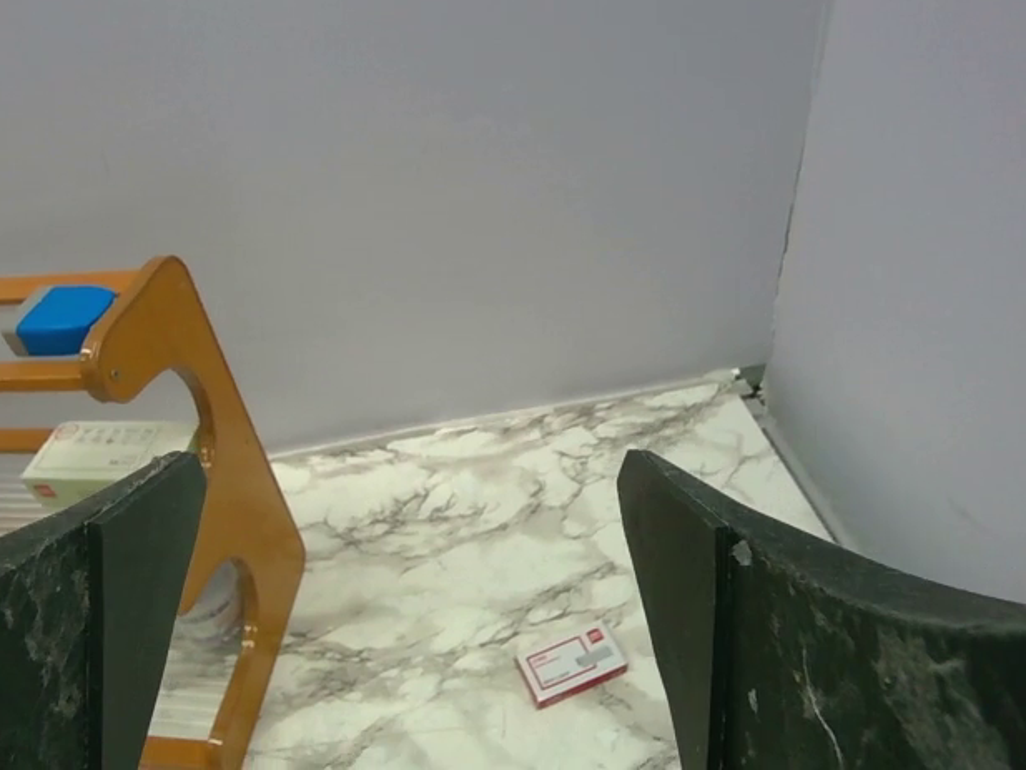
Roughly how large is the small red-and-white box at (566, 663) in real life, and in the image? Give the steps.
Physical span ≈ 7.0 cm
Edges: (526, 681), (616, 642)
Apparent span = √((616 − 526)² + (681 − 642)²) = 98 px
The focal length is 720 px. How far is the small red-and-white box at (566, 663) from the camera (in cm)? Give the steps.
Distance = focal length × physical span ÷ apparent span = 720 × 7.0 ÷ 98 = 51.4 cm
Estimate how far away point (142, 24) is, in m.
0.48
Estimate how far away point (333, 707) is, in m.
0.52
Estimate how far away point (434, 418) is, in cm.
73.0
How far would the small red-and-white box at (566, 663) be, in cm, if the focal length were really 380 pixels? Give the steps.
Distance = focal length × physical span ÷ apparent span = 380 × 7.0 ÷ 98 = 27.1 cm
